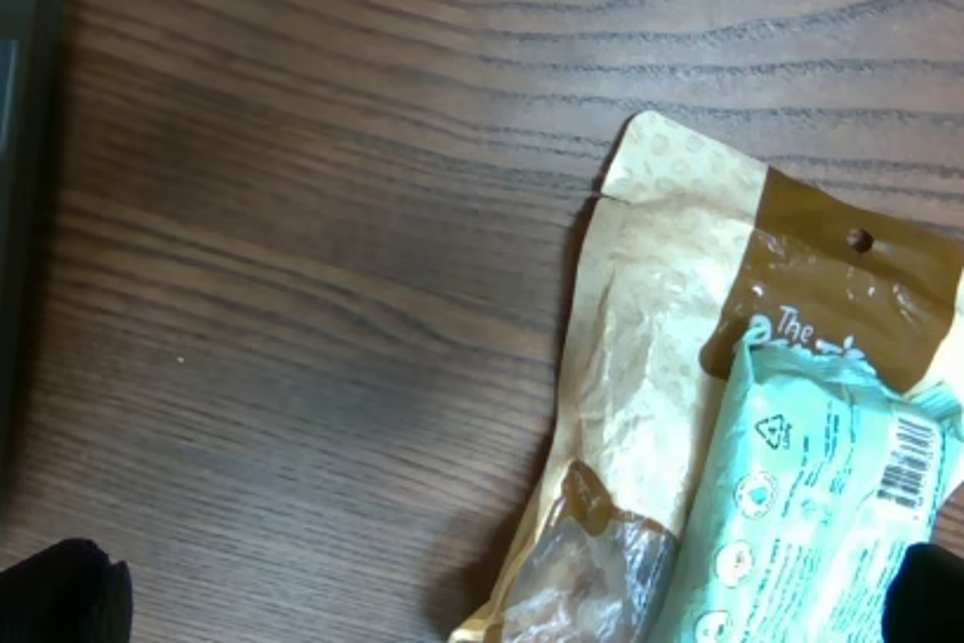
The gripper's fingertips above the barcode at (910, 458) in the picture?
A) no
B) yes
A

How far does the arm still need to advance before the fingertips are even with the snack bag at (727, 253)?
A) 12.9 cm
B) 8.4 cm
A

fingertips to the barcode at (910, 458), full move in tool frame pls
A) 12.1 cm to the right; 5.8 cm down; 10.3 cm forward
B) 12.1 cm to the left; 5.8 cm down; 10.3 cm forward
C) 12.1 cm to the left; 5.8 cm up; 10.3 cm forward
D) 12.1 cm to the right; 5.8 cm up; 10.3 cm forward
A

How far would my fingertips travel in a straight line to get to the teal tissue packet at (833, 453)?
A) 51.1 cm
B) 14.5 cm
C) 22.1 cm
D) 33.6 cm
B

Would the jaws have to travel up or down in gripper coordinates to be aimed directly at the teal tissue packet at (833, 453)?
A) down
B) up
A

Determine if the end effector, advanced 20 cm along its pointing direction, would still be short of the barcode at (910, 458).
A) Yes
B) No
B

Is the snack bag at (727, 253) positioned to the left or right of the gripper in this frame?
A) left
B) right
B

